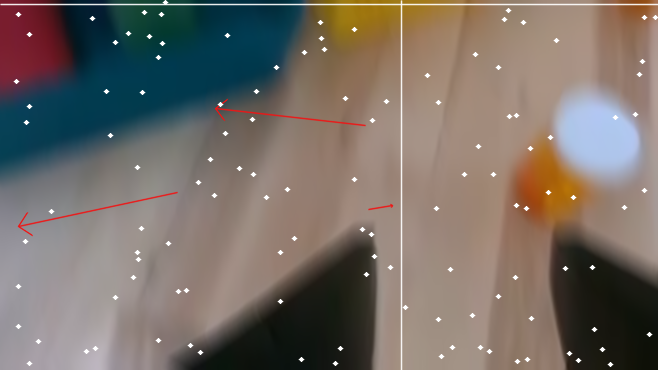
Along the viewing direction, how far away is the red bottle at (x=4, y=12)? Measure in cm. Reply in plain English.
Depth: 30.2 centimetres.

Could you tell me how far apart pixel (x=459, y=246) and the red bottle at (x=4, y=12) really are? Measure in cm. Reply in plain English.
~25.0 centimetres

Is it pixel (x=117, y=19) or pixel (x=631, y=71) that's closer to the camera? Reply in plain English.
Pixel (x=117, y=19), by the look of it.

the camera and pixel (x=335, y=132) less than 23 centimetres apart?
No.

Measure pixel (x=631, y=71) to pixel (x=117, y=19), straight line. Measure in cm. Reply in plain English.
That's roughly 31.3 centimetres.

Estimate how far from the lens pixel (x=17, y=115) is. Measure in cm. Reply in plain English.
26.8 centimetres from the camera.

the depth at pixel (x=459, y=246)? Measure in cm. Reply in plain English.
Somewhere near 31.6 centimetres.

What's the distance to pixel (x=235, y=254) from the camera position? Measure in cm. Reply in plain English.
Its depth is about 30.5 centimetres.

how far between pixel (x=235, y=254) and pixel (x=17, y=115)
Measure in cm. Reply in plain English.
It comes to 11.1 centimetres.

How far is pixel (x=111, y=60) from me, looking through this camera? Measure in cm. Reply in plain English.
About 33.5 centimetres.

